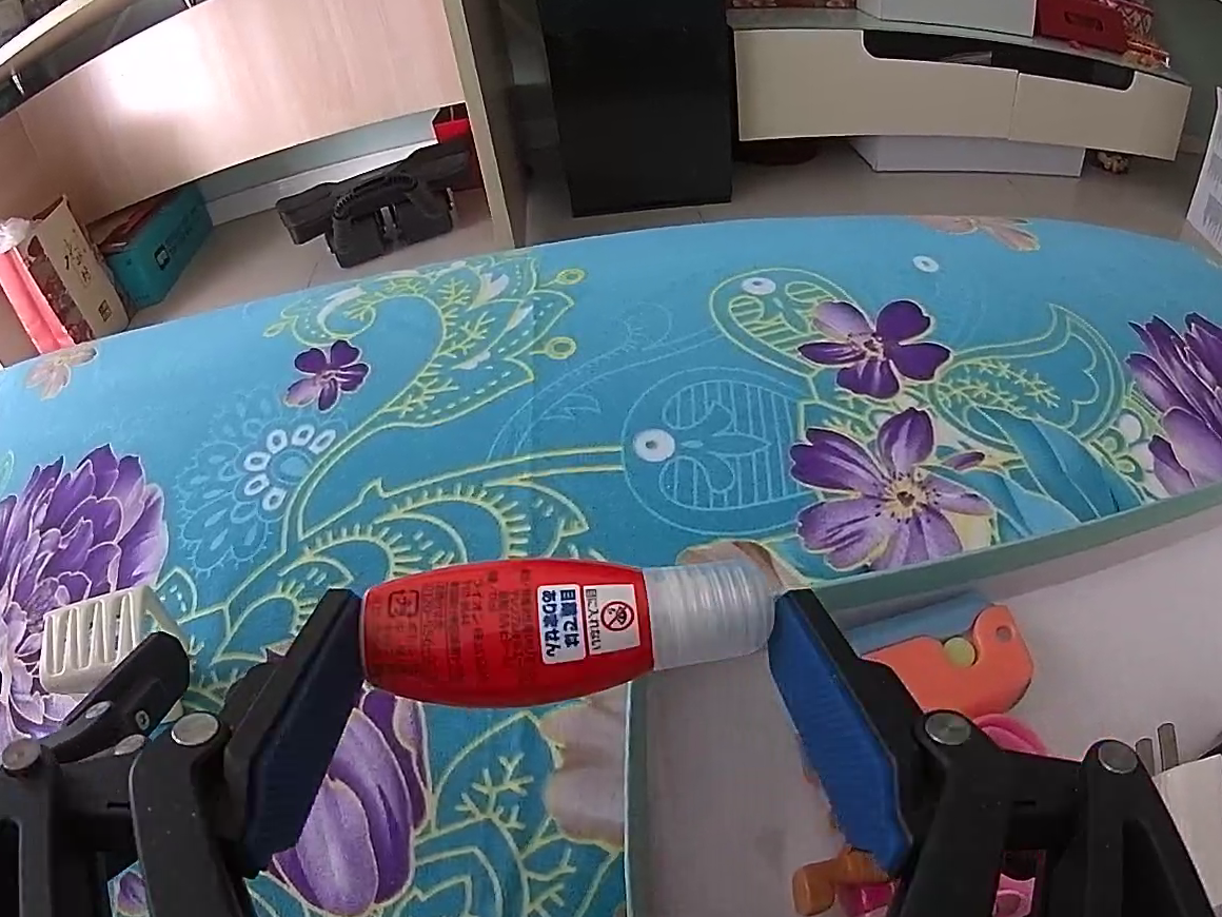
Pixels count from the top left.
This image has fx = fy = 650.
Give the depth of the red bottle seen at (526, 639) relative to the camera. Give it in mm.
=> Around 106 mm.
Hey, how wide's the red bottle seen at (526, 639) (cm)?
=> It measures about 2.5 cm.
